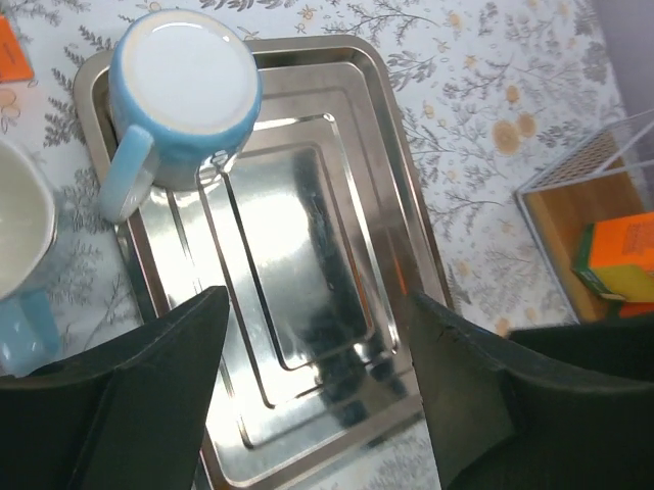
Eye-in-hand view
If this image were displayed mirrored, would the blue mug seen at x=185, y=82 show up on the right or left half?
Right
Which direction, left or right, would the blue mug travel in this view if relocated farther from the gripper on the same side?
Left
